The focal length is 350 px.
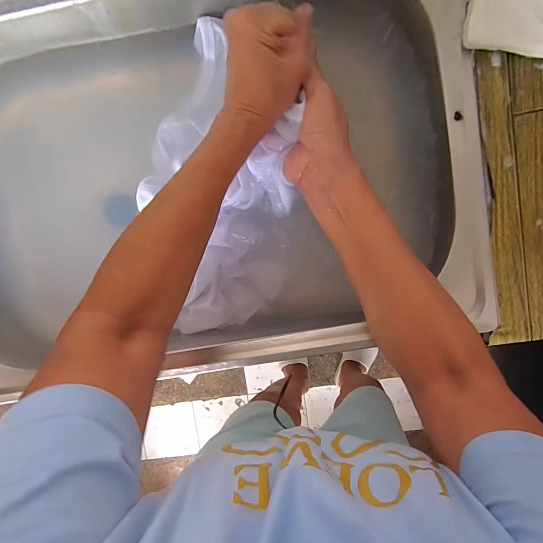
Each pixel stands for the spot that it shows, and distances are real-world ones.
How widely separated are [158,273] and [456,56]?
0.329m

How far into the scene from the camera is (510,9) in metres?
0.302

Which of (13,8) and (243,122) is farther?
(13,8)

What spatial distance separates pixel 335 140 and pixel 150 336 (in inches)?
9.06

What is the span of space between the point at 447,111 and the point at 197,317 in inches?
13.42

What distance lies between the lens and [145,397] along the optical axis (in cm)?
26.0

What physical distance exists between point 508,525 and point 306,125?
32.2 cm

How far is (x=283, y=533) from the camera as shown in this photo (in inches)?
6.42

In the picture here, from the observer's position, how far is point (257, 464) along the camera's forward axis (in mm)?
228

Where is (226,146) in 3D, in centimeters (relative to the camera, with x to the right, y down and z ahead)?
(-3.6, -10.3, 30.7)

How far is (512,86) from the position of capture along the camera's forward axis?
0.318 m

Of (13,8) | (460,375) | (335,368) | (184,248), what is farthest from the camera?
(335,368)

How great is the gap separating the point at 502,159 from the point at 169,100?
14.55 inches

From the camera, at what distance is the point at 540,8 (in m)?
0.300

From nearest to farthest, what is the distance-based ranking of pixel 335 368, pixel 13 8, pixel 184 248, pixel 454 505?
pixel 454 505
pixel 184 248
pixel 13 8
pixel 335 368

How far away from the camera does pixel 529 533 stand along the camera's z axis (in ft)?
0.485

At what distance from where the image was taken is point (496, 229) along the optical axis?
0.324 m

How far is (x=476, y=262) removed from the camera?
325 mm

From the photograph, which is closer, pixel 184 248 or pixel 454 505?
pixel 454 505

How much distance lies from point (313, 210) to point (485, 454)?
0.239 metres

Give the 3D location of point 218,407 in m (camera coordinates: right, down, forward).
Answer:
(-0.186, 0.490, 1.226)

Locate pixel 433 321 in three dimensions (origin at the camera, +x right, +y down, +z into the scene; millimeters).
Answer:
(136, 42, 277)

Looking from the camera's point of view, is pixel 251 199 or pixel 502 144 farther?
pixel 251 199
